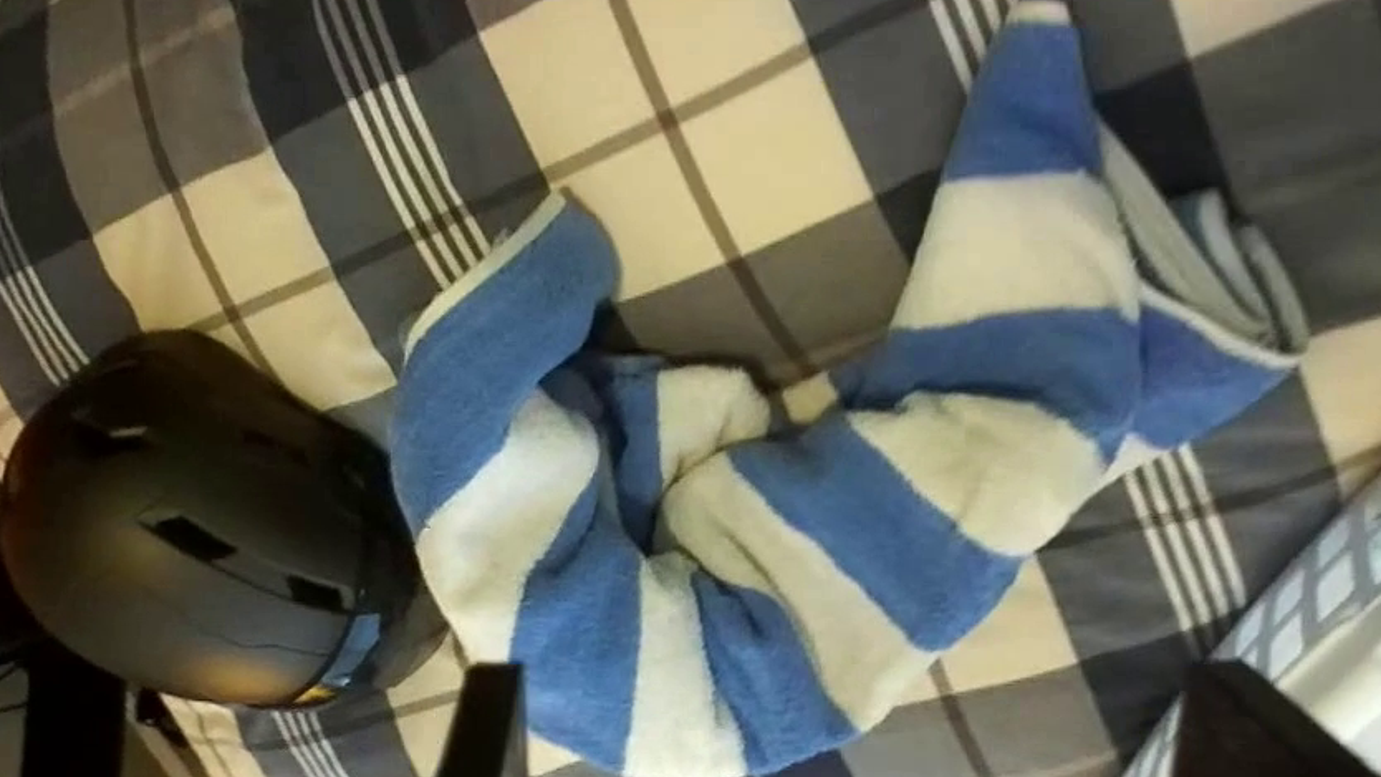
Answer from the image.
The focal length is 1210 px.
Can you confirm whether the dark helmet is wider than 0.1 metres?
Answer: Yep.
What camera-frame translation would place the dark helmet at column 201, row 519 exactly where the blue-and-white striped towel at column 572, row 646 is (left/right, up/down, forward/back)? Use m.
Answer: 0.229 to the right, 0.068 down, 0.113 back
